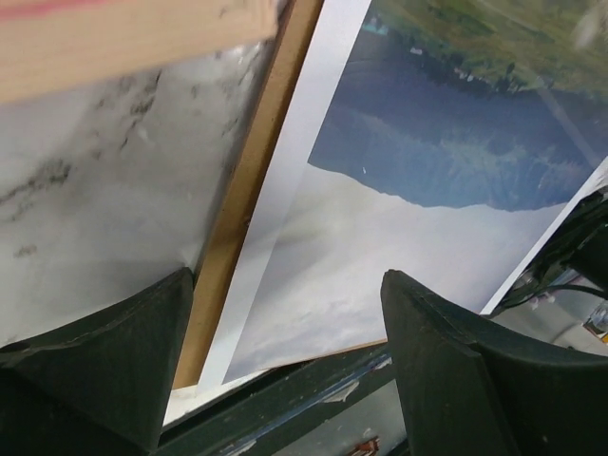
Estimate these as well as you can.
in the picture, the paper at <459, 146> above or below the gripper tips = above
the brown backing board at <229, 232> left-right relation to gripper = left
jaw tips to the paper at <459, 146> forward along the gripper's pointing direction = 6.6cm
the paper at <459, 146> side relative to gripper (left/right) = right
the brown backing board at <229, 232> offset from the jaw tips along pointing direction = 1.0cm
